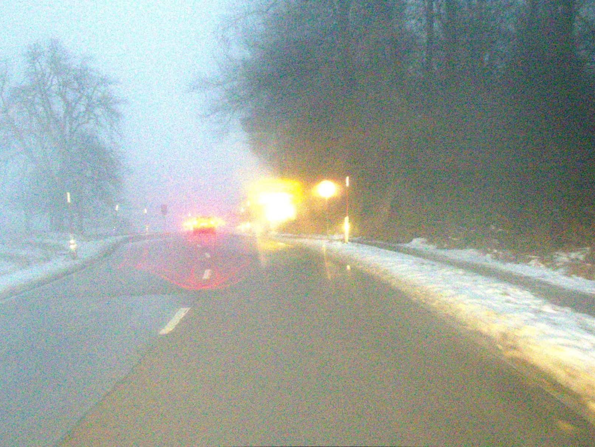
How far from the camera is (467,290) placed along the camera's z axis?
2107cm

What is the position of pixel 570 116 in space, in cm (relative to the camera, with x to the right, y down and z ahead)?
(896, -349, 4165)

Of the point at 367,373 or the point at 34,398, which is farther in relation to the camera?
the point at 367,373

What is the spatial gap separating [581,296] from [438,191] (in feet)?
82.7

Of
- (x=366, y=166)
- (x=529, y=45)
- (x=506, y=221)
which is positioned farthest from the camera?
(x=366, y=166)

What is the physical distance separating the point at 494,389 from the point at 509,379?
64 centimetres

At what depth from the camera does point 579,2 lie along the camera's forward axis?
41.2m

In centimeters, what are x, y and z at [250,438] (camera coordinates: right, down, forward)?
(-31, 141, 844)

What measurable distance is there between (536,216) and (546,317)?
24823 mm

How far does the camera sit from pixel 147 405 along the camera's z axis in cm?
1013

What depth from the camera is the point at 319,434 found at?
27.9ft

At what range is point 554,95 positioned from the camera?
41.5 meters

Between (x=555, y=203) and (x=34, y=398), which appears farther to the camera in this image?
(x=555, y=203)

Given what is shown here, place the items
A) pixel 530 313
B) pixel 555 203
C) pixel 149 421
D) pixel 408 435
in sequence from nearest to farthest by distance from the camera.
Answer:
1. pixel 408 435
2. pixel 149 421
3. pixel 530 313
4. pixel 555 203

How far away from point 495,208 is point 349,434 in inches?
1419

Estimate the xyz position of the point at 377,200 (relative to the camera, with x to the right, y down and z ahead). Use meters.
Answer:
(3.02, -0.86, 48.11)

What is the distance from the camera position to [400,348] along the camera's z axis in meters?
13.9

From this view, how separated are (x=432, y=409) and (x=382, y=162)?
3836cm

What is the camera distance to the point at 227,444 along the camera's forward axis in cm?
830

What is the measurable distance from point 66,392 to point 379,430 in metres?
3.20

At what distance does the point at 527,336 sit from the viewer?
13.6 m

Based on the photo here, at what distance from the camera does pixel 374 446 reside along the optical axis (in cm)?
809
